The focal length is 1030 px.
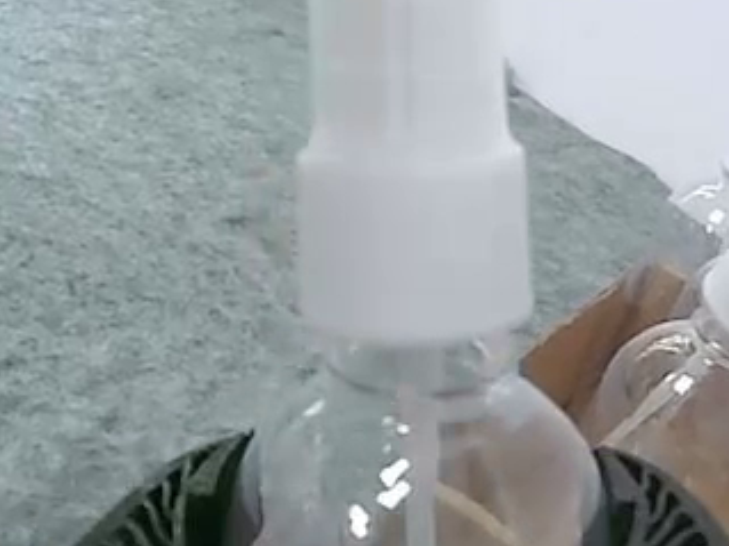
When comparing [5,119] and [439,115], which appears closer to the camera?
[439,115]

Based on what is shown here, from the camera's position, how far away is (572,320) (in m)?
0.291

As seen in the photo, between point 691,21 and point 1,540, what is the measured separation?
1.148ft

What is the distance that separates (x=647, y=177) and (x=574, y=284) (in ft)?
0.374

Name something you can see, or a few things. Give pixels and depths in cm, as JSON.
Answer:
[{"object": "bottle", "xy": [412, 499], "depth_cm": 11.1}]

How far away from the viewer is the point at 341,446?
4.45 inches

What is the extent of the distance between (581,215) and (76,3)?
0.782ft

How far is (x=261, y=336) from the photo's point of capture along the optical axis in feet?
0.999

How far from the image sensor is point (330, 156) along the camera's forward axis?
0.103 metres

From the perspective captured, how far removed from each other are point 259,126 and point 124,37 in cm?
8.1

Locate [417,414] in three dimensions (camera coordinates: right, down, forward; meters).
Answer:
(0.006, 0.015, 0.110)

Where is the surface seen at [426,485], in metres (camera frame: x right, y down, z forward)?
(0.007, 0.023, 0.110)

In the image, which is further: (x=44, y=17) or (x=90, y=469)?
(x=44, y=17)

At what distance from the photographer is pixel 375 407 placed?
0.110m

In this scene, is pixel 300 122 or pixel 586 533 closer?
pixel 586 533

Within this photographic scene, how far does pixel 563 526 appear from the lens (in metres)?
0.112

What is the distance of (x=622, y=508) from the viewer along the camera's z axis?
0.115 metres

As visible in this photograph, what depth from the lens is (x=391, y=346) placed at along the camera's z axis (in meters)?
0.105
